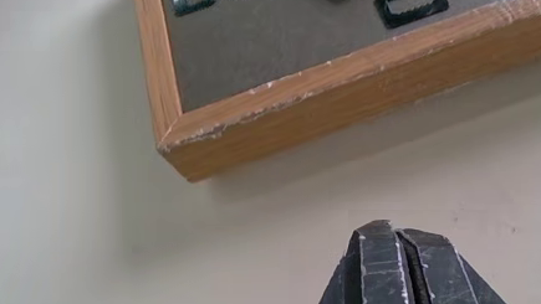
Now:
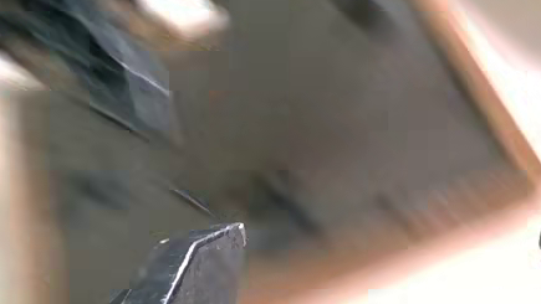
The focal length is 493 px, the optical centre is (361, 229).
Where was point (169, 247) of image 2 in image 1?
on the gripper
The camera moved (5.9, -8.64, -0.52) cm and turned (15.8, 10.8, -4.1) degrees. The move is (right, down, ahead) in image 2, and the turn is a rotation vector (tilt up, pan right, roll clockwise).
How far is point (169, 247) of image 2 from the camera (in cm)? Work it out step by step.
Match in image 1: it moves with the camera, so can't triangulate
Estimated depth: about 8.1 cm
